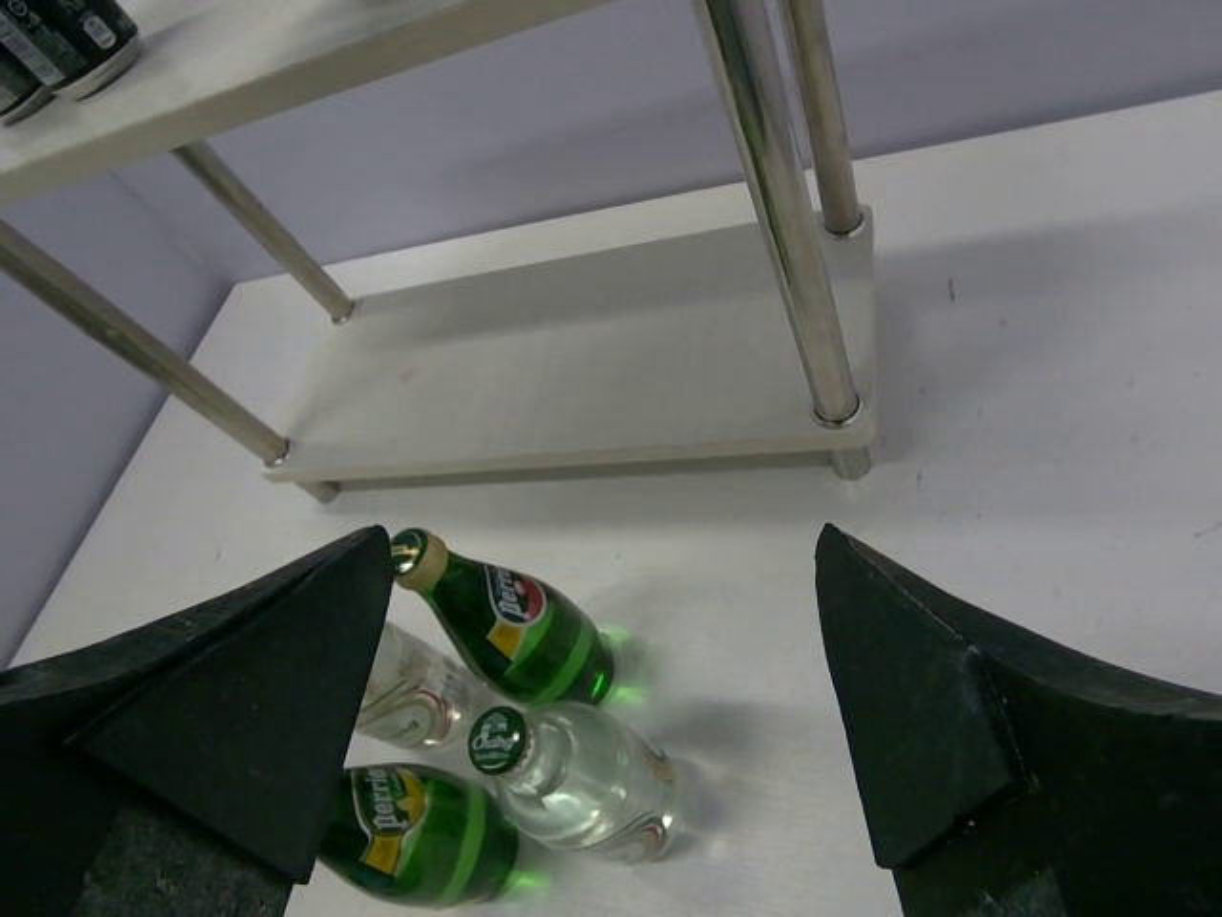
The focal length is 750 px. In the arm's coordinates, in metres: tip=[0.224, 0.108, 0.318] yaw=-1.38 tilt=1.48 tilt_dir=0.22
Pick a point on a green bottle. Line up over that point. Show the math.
Green bottle: pixel (524, 639)
Going straight down, the gripper lands at: (853, 807)
Error right in the picture ≈ -0.142 m
Error up in the picture ≈ 0.074 m
Picture right, in the arm's axes = (cos(yaw), sin(yaw)) = (cos(-1.38), sin(-1.38)) = (0.190, -0.982)
Picture up, in the arm's axes = (-sin(yaw), cos(yaw)) = (0.982, 0.190)
Move = error right × picture right + error up × picture up = -0.142 × (0.190, -0.982) + 0.074 × (0.982, 0.190) = (0.046, 0.154) m
Goal = tip + move = (0.224, 0.108) + (0.046, 0.154) = (0.270, 0.262) m
Distance to move = √(0.046² + 0.154²) = 0.161 m
Lined up before the move (within 0.02 m)? 0.161 ≥ 0.02, so no
